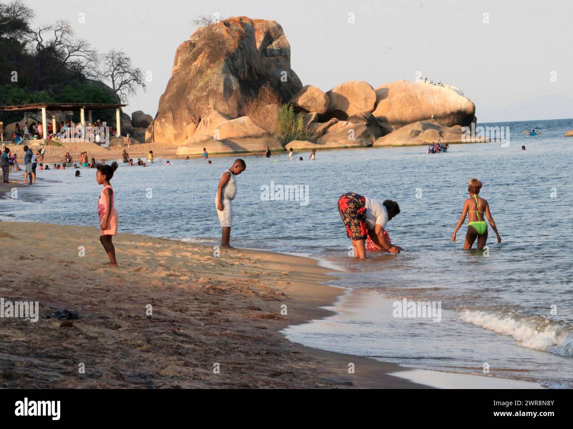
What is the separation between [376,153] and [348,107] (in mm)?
17005

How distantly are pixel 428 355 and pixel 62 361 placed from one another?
3045 mm

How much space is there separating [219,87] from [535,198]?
1995 inches

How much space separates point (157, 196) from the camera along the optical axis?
24.9m

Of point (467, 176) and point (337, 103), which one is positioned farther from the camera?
point (337, 103)

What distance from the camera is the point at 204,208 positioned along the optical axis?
20.8 m

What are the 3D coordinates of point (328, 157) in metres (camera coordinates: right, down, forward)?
(3.29, -4.48, 53.70)

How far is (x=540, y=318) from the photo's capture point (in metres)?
7.20

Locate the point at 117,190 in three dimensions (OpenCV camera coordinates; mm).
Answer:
(-6956, -969, 27948)

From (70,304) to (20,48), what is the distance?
225 ft

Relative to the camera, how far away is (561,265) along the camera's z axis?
35.0 ft

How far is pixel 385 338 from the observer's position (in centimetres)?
647

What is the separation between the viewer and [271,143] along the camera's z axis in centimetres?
6371

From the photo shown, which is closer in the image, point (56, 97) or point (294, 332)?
point (294, 332)

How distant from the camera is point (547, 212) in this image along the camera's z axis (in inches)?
716

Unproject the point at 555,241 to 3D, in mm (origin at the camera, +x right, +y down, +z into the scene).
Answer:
(5202, 518, 13203)

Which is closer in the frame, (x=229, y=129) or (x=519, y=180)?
(x=519, y=180)

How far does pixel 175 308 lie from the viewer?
682 cm

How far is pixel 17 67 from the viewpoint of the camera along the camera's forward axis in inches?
2627

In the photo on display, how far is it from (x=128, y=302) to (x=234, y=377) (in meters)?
2.65

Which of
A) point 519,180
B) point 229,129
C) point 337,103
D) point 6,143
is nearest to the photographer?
point 519,180

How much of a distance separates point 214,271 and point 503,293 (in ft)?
12.9
